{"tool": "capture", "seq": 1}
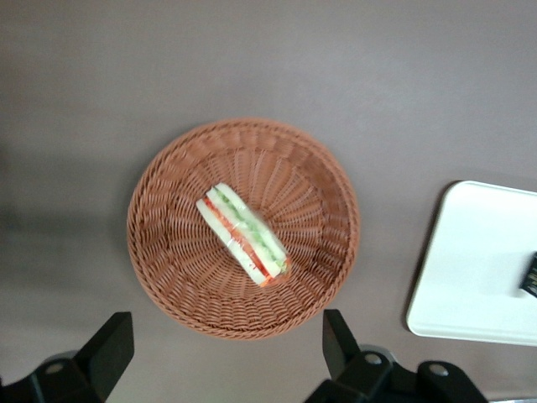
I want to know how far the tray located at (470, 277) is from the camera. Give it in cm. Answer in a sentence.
The depth of the tray located at (470, 277) is 53.4 cm.

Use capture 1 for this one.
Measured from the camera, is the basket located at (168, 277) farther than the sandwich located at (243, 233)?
Yes

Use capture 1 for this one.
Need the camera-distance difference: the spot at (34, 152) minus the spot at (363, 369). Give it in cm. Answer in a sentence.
Taking the spot at (363, 369) as the reference, the spot at (34, 152) is farther away by 30.5 cm.

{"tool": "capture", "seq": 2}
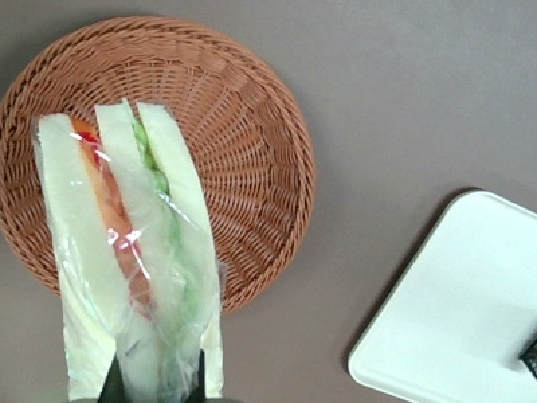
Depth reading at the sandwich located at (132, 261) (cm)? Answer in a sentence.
The sandwich located at (132, 261) lies at roughly 14.9 cm from the camera.

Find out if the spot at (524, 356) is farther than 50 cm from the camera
Yes

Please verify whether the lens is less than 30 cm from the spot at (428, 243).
No

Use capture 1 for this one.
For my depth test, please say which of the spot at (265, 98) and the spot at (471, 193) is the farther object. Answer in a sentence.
Out of the spot at (265, 98) and the spot at (471, 193), the one further from the camera is the spot at (471, 193).

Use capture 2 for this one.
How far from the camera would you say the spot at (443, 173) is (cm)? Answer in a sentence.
The depth of the spot at (443, 173) is 54.7 cm.

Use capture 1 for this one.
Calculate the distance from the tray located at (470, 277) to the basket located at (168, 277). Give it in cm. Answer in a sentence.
The distance of the tray located at (470, 277) from the basket located at (168, 277) is about 47.8 cm.

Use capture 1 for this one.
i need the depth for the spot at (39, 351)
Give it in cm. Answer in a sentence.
The camera sees the spot at (39, 351) at a depth of 47.4 cm.

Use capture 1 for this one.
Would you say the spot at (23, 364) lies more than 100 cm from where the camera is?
No

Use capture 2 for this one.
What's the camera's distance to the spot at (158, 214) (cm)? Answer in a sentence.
As far as I can tell, the spot at (158, 214) is 15.8 cm from the camera.

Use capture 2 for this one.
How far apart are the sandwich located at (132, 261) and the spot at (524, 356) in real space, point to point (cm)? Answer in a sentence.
The real-world distance between the sandwich located at (132, 261) and the spot at (524, 356) is approximately 62.0 cm.

